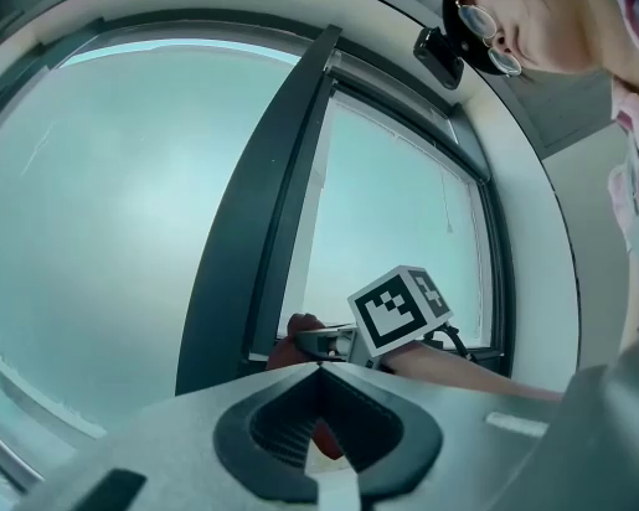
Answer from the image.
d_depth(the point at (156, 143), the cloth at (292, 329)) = 58 millimeters
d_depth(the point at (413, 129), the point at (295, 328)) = 321 millimeters
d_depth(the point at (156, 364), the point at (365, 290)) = 48 millimeters
